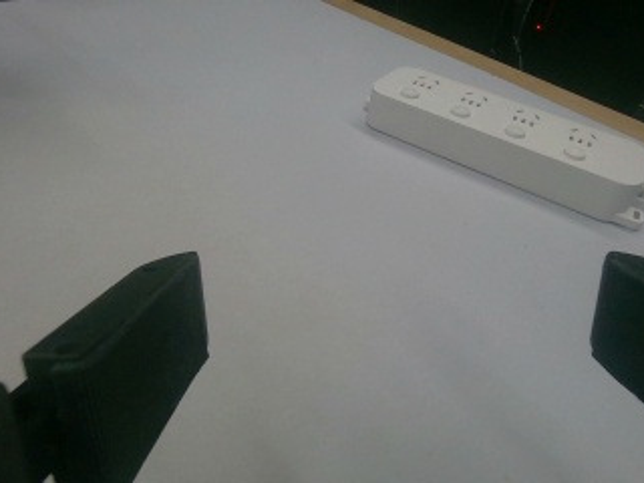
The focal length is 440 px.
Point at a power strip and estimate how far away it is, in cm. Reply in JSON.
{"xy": [582, 166], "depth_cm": 28.1}
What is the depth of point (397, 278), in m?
0.235
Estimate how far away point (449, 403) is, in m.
0.185
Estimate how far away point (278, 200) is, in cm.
27.2
